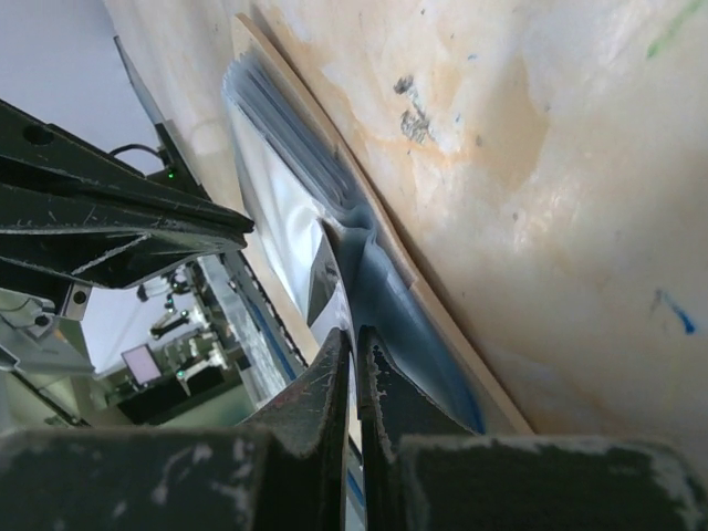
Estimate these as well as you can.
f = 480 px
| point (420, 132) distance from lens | 9 cm |
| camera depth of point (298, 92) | 13 cm |
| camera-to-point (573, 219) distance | 7 cm |
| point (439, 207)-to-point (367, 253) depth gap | 3 cm |
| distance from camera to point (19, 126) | 18 cm |
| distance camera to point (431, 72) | 8 cm |
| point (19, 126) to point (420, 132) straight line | 16 cm |
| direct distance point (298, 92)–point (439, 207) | 6 cm |
